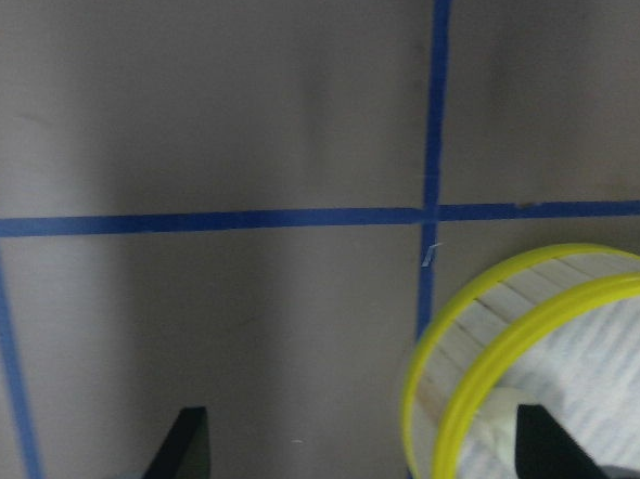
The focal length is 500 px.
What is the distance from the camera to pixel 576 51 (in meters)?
0.28

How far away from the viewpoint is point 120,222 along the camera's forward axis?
26.7cm

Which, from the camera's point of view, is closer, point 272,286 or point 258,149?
point 258,149

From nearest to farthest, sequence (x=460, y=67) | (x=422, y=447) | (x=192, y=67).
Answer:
(x=192, y=67) < (x=460, y=67) < (x=422, y=447)

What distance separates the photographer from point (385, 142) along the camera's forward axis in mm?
278

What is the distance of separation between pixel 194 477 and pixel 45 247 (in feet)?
0.60

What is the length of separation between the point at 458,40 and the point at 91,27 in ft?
0.61

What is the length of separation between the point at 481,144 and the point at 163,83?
0.18 meters

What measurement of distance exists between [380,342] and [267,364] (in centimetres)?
7.1

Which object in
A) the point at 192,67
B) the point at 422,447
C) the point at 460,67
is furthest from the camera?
the point at 422,447

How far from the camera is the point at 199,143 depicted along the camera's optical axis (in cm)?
26.2

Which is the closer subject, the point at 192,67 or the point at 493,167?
the point at 192,67

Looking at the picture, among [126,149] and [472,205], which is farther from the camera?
[472,205]

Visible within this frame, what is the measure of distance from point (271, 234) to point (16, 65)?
0.15 m

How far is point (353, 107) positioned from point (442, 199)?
0.07 meters

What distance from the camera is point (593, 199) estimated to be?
30.9cm

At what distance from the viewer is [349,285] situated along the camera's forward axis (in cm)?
29.8

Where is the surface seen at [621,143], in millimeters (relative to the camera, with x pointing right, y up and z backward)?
(182, 58, -302)

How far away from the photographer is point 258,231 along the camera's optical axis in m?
0.28

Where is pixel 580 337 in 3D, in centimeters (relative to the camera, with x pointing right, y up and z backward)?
(15.8, -6.0, -30.4)

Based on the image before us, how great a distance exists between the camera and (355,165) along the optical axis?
0.915 ft

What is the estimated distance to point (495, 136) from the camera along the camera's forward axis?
0.943 feet

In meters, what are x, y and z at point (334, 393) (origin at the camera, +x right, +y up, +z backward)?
(0.009, -0.097, -0.317)
